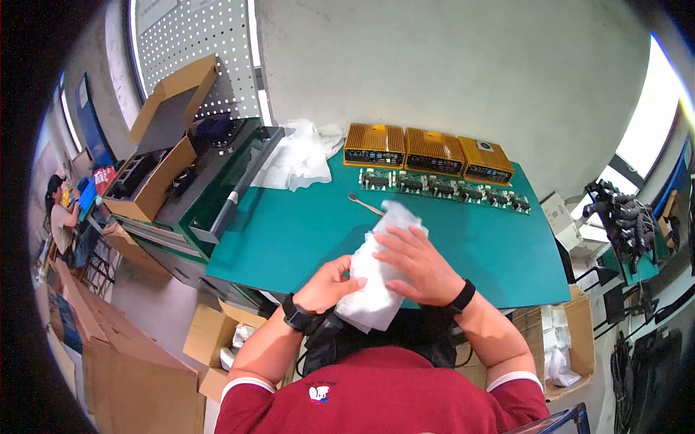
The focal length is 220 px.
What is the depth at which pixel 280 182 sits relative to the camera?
59.0cm

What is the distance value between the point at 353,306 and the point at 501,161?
0.662 metres

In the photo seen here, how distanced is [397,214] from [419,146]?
0.387 meters

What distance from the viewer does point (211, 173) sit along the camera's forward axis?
1.530 feet

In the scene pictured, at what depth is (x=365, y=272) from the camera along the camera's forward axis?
1.153 ft

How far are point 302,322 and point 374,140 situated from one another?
21.73 inches

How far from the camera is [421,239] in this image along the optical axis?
336mm

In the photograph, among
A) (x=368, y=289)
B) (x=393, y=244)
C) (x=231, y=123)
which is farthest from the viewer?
(x=231, y=123)

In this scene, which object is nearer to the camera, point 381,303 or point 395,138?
point 381,303

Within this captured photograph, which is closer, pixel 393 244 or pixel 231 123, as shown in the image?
pixel 393 244

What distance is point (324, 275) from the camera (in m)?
0.330

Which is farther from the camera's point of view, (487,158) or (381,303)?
(487,158)

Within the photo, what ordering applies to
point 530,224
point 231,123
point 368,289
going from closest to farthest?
point 368,289
point 530,224
point 231,123

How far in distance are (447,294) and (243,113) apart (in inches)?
31.90

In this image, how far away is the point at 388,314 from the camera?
348 mm

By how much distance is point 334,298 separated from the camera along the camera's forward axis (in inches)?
12.52

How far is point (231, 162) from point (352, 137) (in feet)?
1.228

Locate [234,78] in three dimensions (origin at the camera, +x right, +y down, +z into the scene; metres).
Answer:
(-0.437, -0.481, 0.506)

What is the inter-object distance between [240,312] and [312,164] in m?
0.700

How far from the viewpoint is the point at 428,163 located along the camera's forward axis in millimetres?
649

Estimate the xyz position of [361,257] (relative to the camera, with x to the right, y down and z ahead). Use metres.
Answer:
(-0.013, 0.051, 0.354)

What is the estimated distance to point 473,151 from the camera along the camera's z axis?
0.654 meters

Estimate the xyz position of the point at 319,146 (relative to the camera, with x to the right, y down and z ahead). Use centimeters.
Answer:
(-16.8, -26.8, 70.7)
